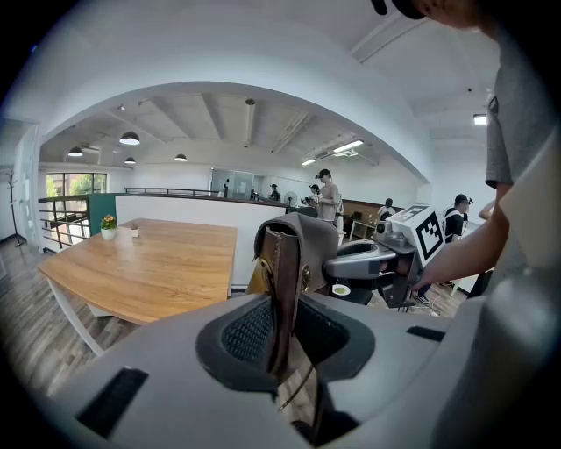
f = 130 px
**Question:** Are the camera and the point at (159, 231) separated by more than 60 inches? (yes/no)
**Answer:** No.

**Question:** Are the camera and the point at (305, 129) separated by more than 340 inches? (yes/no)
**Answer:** No.

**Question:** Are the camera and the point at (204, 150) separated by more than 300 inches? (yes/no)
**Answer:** No.

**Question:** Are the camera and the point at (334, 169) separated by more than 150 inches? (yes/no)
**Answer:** Yes.

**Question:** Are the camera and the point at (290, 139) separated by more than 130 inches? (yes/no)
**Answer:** Yes.

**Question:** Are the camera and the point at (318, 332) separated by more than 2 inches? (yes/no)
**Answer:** Yes.

